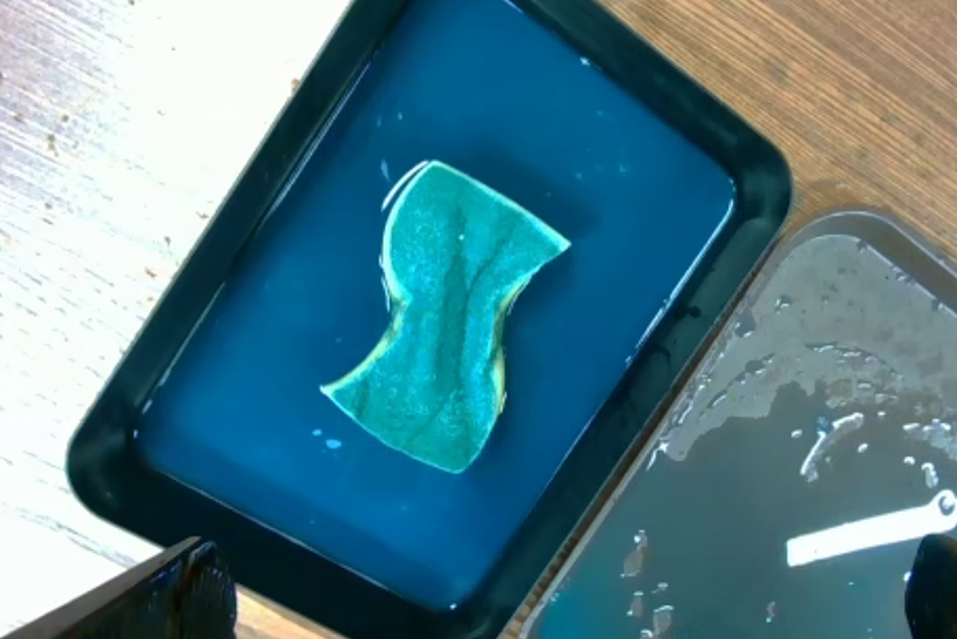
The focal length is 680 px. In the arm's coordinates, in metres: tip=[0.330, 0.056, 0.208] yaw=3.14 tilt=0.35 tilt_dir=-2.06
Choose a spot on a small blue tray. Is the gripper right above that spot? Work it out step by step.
Small blue tray: at (174, 476)
Spot straight below the gripper: (490, 348)
Error right in the picture ≈ -0.135 m
Error up in the picture ≈ -0.059 m
Picture right, in the arm's axes = (cos(yaw), sin(yaw)) = (cos(3.14), sin(3.14)) = (-1.000, 0.002)
Picture up, in the arm's axes = (-sin(yaw), cos(yaw)) = (-0.002, -1.000)
Move = error right × picture right + error up × picture up = -0.135 × (-1.000, 0.002) + (-0.059) × (-0.002, -1.000) = (0.135, 0.059) m
Target = tip + move = (0.330, 0.056) + (0.135, 0.059) = (0.465, 0.115) m
Length of the move = √(0.135² + 0.059²) = 0.147 m
Lined up (within 0.02 m)? 0.147 ≥ 0.02, so no
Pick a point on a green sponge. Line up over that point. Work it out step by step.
Green sponge: at (449, 313)
Spot straight below the gripper: (490, 348)
Error right in the picture ≈ -0.016 m
Error up in the picture ≈ 0.014 m
Picture right, in the arm's axes = (cos(yaw), sin(yaw)) = (cos(3.14), sin(3.14)) = (-1.000, 0.002)
Picture up, in the arm's axes = (-sin(yaw), cos(yaw)) = (-0.002, -1.000)
Move = error right × picture right + error up × picture up = -0.016 × (-1.000, 0.002) + 0.014 × (-0.002, -1.000) = (0.016, -0.014) m
Target = tip + move = (0.330, 0.056) + (0.016, -0.014) = (0.346, 0.042) m
Length of the move = √(0.016² + (-0.014)²) = 0.021 m
Lined up to begin with (within 0.02 m)? 0.021 ≥ 0.02, so no
